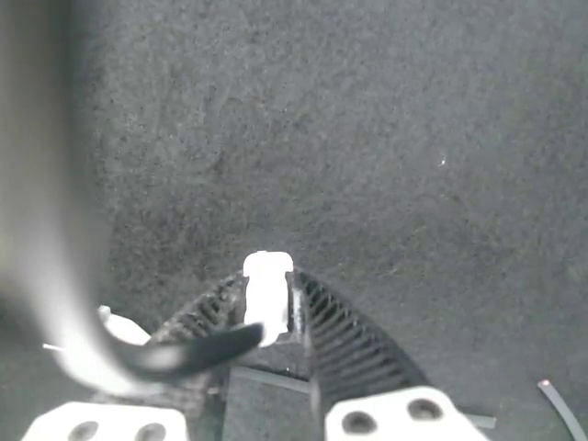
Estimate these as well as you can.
Question: Is point (423, 47) nearer the camera than point (14, 363), or is it the reverse?
Answer: Point (423, 47).

Question: How far off is point (93, 416) from whoever took this picture?
Answer: 3.0 in.

Question: How far is point (285, 151) from me, looking through this camera?
Answer: 6.0 in.

Question: How much is the distance from point (257, 71) to point (93, 416)?
Answer: 4.4 in.

Question: Which is nearer to us in this shot, point (451, 330) or point (257, 71)?
Answer: Point (257, 71).

Question: I want to know how far point (496, 44) is from the camera.
Answer: 5.7 in.

Question: Determine the distance from point (14, 363) to point (285, 151).
Answer: 5.5 in.

